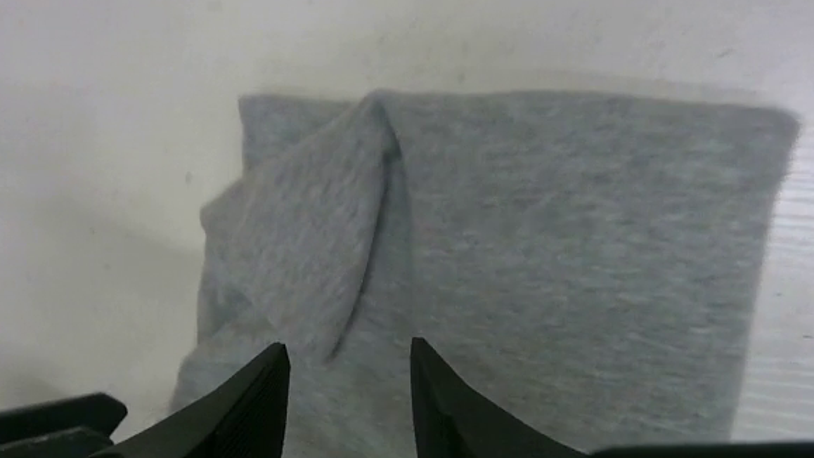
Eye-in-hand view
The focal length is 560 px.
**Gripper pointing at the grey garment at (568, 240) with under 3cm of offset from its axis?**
No

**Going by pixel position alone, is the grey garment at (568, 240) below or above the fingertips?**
Above

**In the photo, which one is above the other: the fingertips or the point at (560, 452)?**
The fingertips

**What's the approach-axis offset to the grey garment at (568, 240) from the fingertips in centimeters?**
3.7

